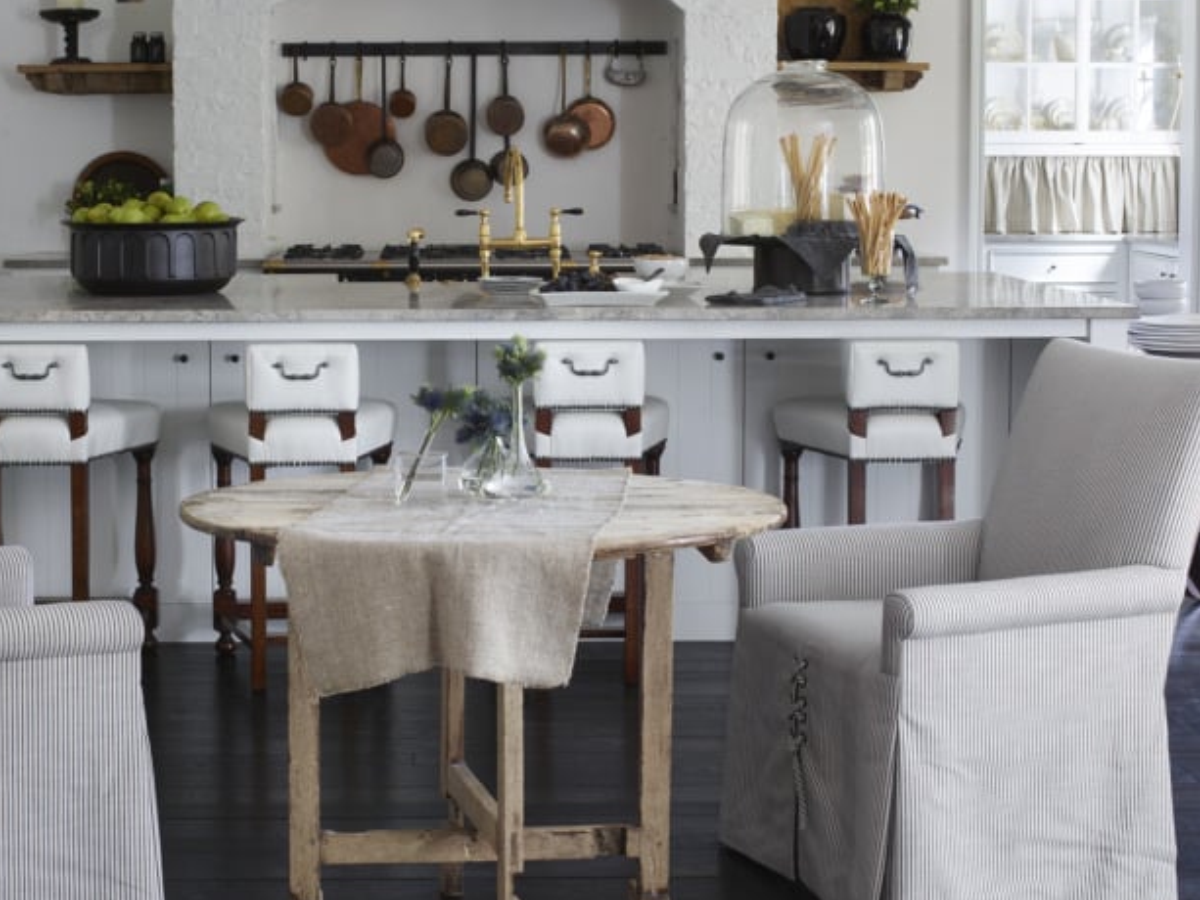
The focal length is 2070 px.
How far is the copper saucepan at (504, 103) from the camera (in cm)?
811.7
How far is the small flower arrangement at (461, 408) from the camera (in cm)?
336.5
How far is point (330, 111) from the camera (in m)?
8.11
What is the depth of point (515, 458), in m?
3.36
